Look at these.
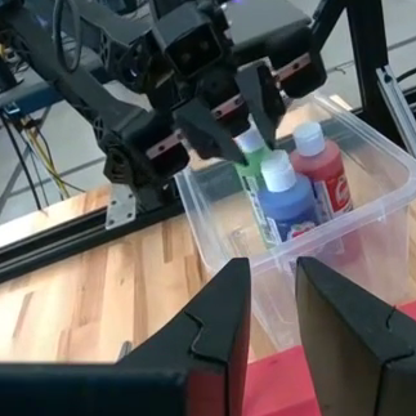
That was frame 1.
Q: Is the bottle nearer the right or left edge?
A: right
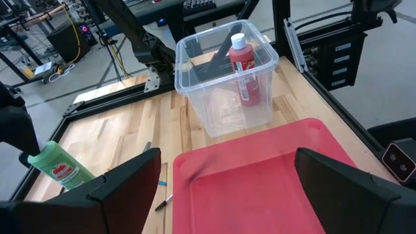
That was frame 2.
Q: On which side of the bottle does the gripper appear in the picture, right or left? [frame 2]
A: right
